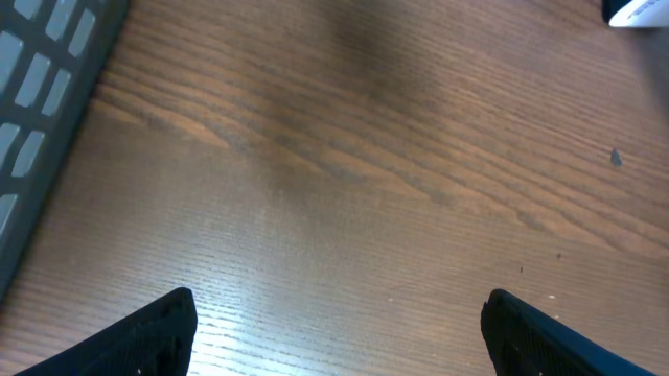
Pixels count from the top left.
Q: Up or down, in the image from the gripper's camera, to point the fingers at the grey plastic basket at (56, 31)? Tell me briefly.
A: Up from the camera's view.
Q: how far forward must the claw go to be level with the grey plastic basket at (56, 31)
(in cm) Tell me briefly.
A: 11.2 centimetres in the pointing direction.
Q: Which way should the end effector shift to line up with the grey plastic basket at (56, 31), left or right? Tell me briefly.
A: Left, as far as I can tell.
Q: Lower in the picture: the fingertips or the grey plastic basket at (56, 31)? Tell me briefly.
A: The fingertips are lower in the picture.
